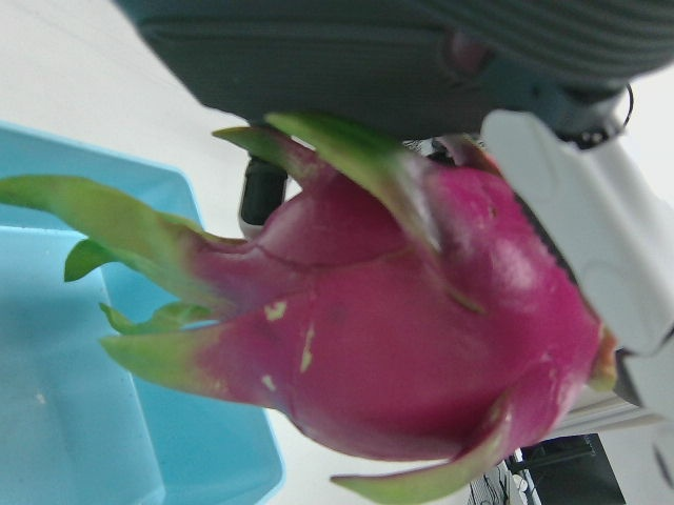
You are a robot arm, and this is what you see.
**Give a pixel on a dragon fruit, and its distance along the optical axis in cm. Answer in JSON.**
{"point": [420, 336], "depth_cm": 10.5}

